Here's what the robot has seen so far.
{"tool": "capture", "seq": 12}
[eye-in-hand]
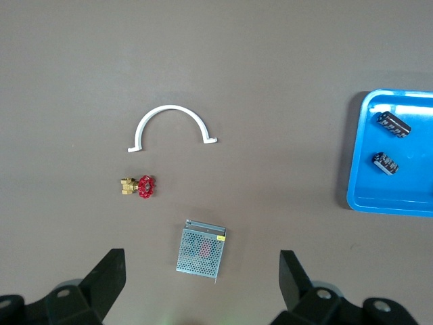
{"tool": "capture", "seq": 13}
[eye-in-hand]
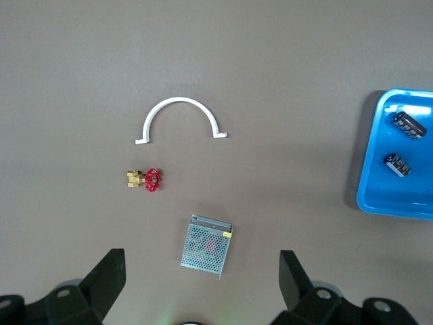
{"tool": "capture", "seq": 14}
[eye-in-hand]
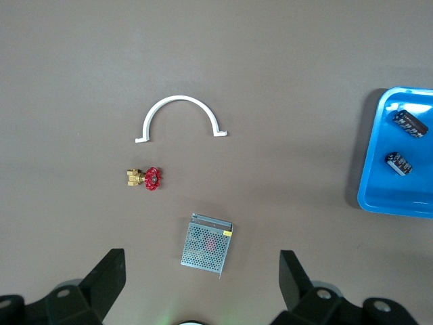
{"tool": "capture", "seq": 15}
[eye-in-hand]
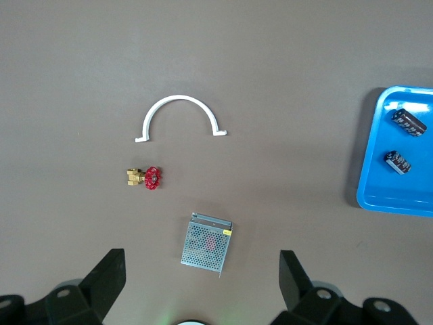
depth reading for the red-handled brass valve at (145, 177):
0.567 metres
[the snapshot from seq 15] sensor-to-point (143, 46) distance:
0.550 metres
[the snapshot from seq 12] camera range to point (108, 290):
0.128 metres
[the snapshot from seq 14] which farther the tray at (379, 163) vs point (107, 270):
The tray at (379, 163)
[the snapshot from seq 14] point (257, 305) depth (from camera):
0.660 metres
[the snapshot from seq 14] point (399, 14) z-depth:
0.511 metres
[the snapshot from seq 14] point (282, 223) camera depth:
0.612 metres
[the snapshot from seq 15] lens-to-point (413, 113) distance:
0.547 metres
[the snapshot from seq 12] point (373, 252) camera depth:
0.621 metres
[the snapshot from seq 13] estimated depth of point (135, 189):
0.615 metres
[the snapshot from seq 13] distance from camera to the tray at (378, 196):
0.586 metres
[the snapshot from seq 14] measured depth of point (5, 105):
0.587 metres
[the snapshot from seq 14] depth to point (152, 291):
0.668 metres
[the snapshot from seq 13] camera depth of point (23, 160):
0.614 metres
